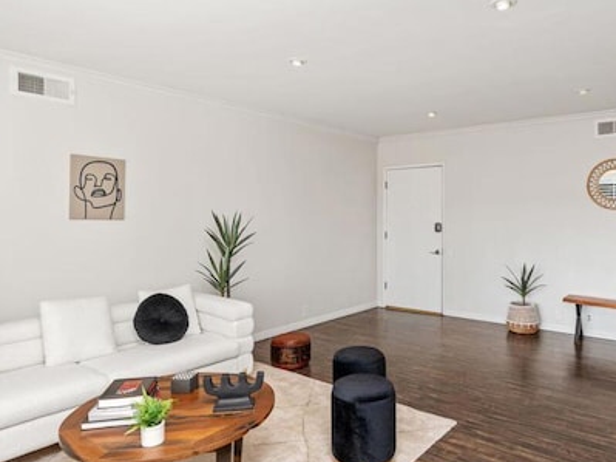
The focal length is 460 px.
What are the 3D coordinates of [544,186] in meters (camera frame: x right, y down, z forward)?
(3.07, -0.58, 5.61)

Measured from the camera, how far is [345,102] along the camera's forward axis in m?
5.04

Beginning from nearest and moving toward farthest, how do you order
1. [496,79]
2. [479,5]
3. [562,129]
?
[479,5] < [496,79] < [562,129]

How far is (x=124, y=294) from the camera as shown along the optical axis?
4528 mm

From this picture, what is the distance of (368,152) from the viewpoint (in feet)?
23.4

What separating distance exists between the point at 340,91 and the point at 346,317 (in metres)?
3.33

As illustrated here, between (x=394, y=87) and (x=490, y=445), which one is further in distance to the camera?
(x=394, y=87)

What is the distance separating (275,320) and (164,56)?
3.26 metres

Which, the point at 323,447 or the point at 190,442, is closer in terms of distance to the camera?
the point at 190,442

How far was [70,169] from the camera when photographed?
13.8 ft

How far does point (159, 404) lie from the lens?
7.26 ft

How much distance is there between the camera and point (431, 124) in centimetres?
609

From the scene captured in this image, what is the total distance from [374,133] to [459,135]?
126cm

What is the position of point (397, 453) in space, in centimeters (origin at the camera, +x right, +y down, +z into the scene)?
(56, 136, 283)

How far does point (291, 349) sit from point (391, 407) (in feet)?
6.60

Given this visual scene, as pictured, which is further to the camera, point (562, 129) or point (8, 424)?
point (562, 129)

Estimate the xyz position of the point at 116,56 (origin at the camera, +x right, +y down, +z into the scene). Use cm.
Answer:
(-147, -138, 383)

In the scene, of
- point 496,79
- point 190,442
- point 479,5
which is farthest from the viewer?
point 496,79

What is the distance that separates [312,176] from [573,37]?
12.3 feet

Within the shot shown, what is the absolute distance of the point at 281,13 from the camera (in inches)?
113

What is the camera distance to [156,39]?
343 centimetres

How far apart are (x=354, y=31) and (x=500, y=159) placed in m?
3.74

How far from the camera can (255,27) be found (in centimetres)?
310
